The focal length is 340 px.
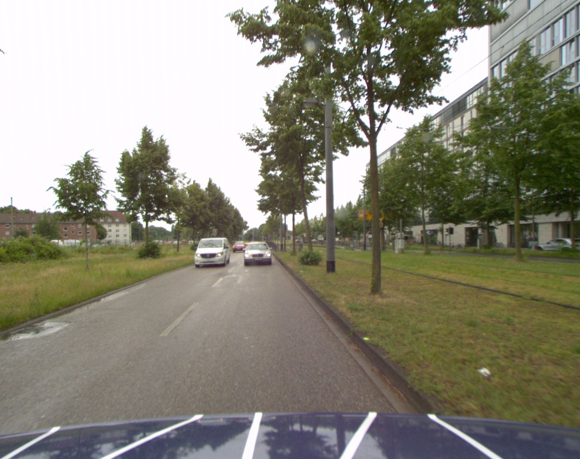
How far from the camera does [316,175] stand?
2614 cm

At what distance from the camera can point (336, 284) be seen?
37.0 ft

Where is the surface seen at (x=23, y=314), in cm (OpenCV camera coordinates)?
(-598, 190, 694)

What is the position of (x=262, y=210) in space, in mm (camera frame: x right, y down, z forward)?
(-3476, -2139, 39474)

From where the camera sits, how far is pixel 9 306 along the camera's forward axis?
25.5 ft

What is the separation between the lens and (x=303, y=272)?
1531 cm

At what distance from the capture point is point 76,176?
661 inches

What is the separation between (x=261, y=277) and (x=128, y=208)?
56.6 ft

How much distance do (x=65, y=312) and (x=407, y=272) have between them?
42.3 ft

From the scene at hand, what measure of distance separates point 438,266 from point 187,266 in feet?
48.6

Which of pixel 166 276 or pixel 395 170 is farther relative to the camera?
pixel 395 170

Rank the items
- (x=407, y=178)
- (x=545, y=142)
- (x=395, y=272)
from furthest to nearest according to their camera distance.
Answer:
(x=407, y=178)
(x=545, y=142)
(x=395, y=272)

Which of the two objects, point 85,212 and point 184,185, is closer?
point 85,212

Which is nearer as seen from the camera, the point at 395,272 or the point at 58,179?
the point at 395,272

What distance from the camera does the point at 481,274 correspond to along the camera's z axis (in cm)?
1398

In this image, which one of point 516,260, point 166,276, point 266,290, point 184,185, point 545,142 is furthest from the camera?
point 184,185

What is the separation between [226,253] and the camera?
69.7ft

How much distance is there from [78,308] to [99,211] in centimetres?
1168

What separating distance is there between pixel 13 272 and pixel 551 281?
21626 mm

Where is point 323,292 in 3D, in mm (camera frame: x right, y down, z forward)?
(854, 1744, 9423)

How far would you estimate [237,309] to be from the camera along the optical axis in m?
8.15

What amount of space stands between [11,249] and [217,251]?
1716cm

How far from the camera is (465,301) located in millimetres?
8631
